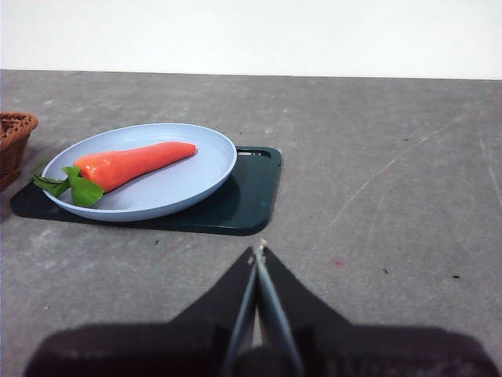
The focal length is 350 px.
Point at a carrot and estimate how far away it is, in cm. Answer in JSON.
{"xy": [114, 168], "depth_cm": 35.8}
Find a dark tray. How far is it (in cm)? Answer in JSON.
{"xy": [238, 210], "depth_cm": 34.9}
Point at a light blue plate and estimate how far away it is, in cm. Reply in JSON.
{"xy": [165, 192], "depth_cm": 37.2}
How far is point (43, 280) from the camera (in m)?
0.28
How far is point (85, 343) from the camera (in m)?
0.05
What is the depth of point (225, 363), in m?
0.07
